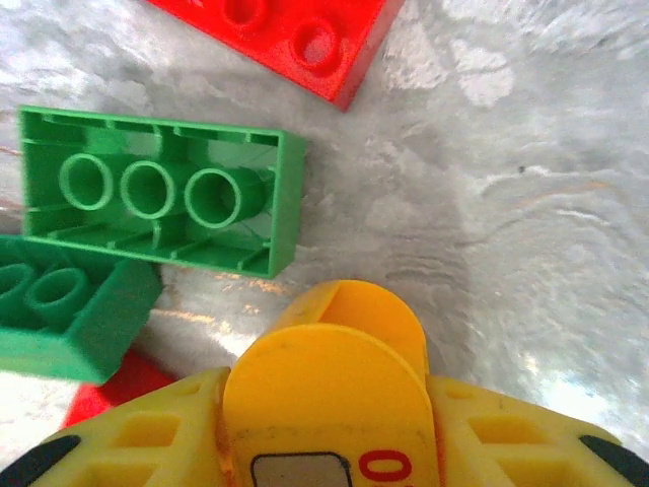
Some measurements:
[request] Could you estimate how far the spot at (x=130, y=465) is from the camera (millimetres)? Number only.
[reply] 57
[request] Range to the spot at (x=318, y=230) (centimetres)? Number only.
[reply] 10.5
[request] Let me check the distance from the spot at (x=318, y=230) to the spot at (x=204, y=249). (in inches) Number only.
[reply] 1.2
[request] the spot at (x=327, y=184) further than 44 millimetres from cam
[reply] yes
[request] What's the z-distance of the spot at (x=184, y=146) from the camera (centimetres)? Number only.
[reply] 10.0
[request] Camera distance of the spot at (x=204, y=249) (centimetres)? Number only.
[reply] 9.9
